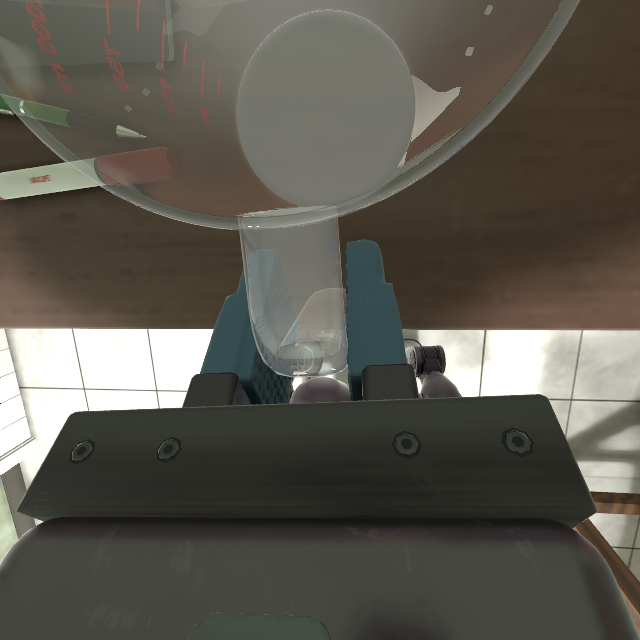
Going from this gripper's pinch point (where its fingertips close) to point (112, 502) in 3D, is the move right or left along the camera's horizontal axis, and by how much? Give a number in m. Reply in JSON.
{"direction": "left", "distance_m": 0.035}

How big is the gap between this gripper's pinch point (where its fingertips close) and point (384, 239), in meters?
0.124

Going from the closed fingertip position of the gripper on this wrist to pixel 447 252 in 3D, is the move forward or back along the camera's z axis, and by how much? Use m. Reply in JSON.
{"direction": "forward", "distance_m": 0.106}

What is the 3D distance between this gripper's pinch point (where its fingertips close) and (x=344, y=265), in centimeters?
11.9

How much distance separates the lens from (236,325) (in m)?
0.095

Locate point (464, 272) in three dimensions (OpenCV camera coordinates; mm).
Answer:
(97, -32, 239)

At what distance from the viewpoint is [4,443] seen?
137.0 centimetres

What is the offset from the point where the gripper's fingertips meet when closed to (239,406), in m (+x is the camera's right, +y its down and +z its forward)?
(-0.016, 0.029, -0.060)

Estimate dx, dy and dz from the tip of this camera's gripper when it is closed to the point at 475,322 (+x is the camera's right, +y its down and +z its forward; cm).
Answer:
(10.8, 1.4, 11.6)

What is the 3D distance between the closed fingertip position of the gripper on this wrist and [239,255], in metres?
0.138

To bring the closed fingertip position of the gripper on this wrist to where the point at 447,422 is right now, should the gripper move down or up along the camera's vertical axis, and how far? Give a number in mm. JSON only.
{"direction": "down", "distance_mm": 30}

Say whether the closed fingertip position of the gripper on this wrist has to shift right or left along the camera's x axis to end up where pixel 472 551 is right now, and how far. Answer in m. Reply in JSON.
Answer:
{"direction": "right", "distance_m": 0.021}

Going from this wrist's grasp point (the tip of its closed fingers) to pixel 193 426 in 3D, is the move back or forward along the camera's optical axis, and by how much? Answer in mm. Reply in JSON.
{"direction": "back", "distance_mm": 62}

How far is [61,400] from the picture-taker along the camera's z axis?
56.43 inches

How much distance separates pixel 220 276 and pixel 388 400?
21.3cm

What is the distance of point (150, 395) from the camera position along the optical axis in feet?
4.546

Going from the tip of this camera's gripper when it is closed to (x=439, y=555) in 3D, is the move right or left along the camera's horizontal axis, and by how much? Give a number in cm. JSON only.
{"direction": "right", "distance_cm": 1.7}

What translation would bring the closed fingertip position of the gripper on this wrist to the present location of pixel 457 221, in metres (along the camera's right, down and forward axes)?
(0.090, -0.052, 0.101)

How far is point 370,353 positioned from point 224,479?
1.59 inches

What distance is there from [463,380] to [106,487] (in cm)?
130.9
